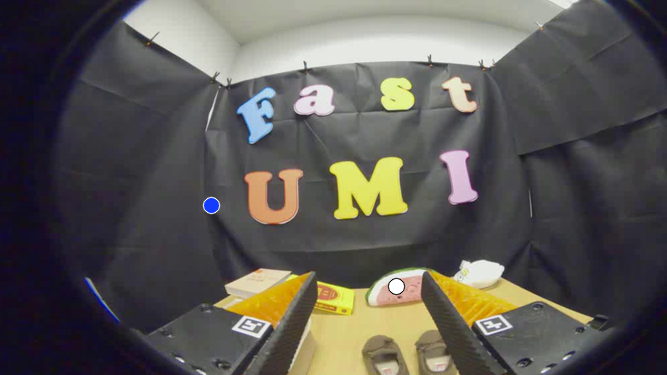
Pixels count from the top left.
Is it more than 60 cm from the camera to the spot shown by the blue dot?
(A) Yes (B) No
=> A
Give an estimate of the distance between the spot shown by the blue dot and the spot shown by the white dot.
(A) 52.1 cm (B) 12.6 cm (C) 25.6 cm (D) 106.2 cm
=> D
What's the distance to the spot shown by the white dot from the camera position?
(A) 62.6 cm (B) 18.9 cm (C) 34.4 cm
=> A
